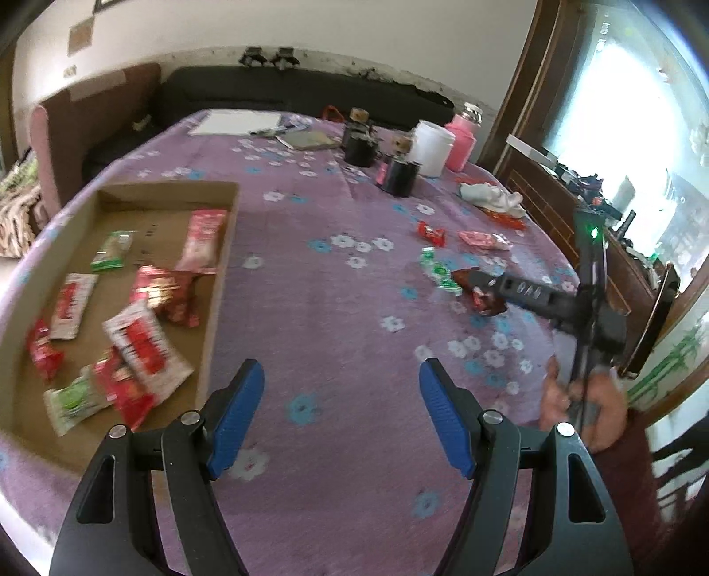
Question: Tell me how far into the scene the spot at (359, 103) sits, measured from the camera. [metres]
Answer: 1.255 meters

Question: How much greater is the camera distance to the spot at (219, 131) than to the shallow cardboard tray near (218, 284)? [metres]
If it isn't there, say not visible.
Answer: 0.287 meters

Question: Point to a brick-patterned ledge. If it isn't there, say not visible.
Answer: not visible

